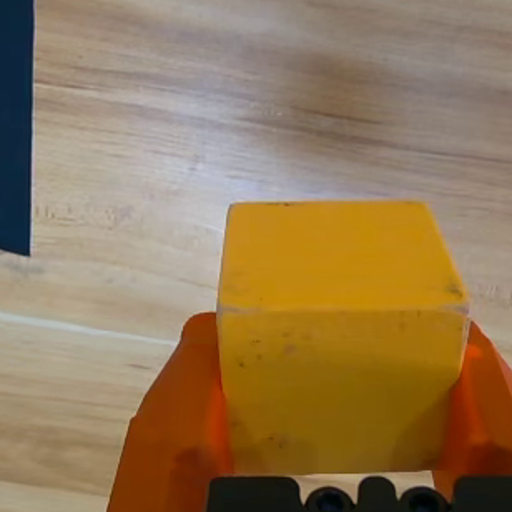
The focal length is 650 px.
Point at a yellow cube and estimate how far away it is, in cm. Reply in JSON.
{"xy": [336, 333], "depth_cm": 10.7}
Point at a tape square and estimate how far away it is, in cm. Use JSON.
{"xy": [5, 103], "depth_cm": 23.2}
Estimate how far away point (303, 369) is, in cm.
11.2
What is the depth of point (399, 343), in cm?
10.9
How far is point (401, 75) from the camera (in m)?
0.23
